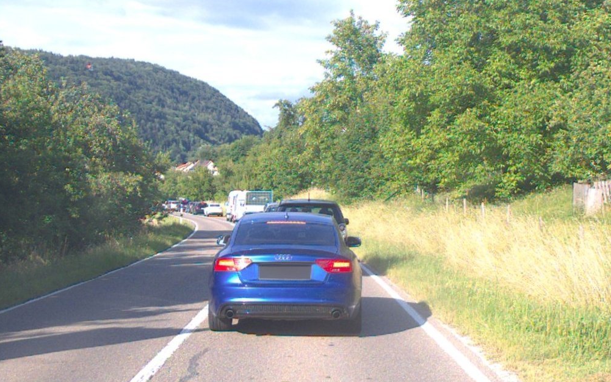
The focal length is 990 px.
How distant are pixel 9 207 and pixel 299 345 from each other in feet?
32.7

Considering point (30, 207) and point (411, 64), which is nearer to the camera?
point (30, 207)

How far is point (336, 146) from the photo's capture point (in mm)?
70862

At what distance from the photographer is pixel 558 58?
39242 millimetres

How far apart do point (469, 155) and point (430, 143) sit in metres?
1.91

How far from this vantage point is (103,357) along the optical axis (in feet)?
31.5

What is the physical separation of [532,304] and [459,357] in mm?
2857

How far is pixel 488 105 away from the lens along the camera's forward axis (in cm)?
3850

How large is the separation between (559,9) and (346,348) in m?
31.8

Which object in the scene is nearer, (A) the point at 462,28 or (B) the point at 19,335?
(B) the point at 19,335

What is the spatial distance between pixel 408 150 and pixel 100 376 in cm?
3795

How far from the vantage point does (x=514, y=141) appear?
37635mm

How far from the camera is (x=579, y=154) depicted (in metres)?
32.6

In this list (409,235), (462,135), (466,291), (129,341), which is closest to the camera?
(129,341)

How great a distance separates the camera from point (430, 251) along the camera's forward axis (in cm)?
2549

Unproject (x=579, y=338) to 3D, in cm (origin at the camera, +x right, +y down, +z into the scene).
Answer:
(287, 148, 1029)

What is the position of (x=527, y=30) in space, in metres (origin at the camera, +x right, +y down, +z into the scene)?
(8.69, -5.99, 38.56)

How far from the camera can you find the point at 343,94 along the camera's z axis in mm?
73758

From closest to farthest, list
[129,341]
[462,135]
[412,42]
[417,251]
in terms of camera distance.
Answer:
[129,341], [417,251], [462,135], [412,42]

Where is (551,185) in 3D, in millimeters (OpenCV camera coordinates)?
(9825, -204, 39286)

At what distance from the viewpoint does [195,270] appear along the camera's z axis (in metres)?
22.5

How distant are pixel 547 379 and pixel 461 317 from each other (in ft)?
14.2

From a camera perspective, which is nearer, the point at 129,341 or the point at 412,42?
the point at 129,341
